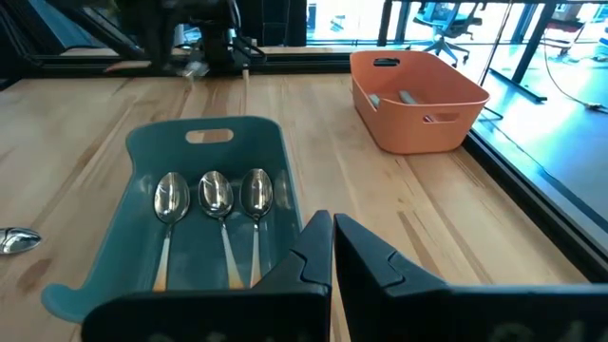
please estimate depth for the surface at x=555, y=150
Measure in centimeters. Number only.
200.7
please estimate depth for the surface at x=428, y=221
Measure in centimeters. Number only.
31.7
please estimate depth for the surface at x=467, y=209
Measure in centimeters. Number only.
33.2
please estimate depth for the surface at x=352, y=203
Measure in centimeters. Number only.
33.6
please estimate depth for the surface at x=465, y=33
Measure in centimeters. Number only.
303.4
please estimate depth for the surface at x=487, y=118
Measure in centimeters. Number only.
233.4
